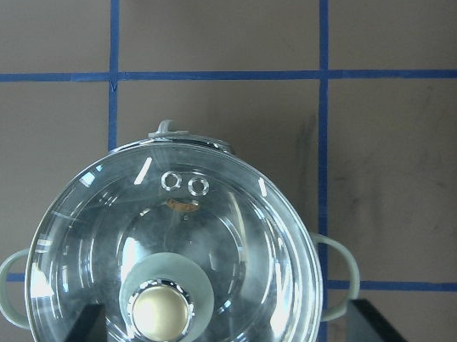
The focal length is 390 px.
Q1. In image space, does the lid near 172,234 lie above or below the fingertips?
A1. above

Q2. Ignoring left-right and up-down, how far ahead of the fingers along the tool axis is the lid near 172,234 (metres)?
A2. 0.230

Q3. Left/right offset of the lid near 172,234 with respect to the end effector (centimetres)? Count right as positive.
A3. -3.5

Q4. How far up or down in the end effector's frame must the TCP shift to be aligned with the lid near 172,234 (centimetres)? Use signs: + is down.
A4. 3.3

